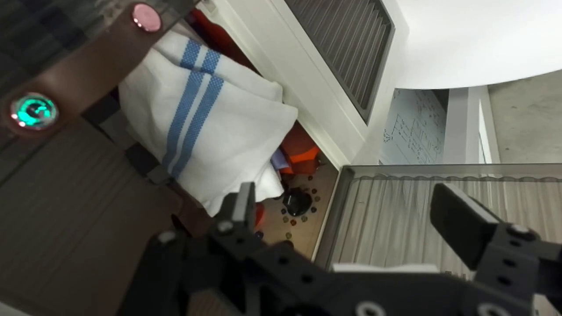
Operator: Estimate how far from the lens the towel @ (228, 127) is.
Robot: 24.9 centimetres.
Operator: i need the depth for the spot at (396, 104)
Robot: 108.7 centimetres.
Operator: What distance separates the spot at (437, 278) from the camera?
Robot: 9.4 centimetres.
